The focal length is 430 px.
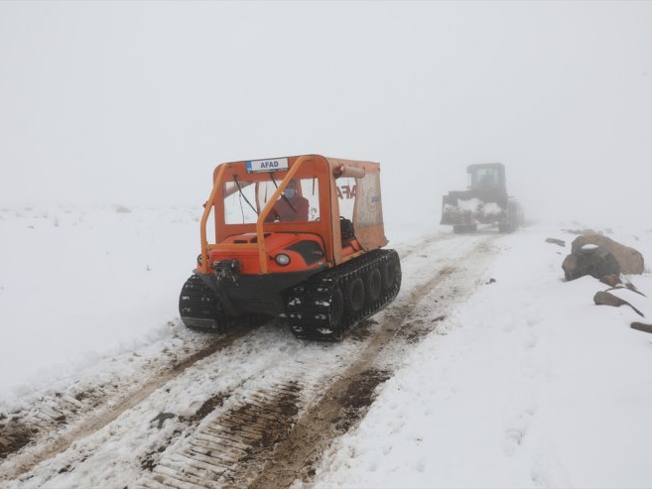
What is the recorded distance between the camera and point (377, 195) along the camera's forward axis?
27.2 feet

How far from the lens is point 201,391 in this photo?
4.72 metres

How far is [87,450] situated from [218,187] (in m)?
3.96

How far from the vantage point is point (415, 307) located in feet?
24.9

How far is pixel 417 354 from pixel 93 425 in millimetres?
3696

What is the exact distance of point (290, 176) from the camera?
5.66m

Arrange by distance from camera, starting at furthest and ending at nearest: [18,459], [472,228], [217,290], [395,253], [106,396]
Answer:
[472,228] > [395,253] > [217,290] > [106,396] > [18,459]

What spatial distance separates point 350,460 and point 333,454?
7.0 inches

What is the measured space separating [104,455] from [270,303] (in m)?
2.70

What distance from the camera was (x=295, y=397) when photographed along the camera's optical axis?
461cm

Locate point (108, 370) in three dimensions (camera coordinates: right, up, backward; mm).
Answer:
(-2664, -1544, -5236)

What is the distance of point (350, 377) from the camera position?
5.04m

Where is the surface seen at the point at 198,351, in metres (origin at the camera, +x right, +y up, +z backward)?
(-1.73, -1.46, -5.82)

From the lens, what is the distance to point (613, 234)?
59.5 ft

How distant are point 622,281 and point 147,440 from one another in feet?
28.6

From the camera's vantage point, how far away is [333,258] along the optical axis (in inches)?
249

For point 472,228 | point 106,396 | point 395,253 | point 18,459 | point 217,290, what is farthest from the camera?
point 472,228

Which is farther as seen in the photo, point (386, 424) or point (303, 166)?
point (303, 166)

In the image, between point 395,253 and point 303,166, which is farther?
point 395,253

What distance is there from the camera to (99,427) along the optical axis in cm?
409

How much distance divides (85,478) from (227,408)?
1.36 meters

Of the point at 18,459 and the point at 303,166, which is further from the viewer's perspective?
the point at 303,166

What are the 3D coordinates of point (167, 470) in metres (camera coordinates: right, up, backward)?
(-1.28, -1.82, -3.45)
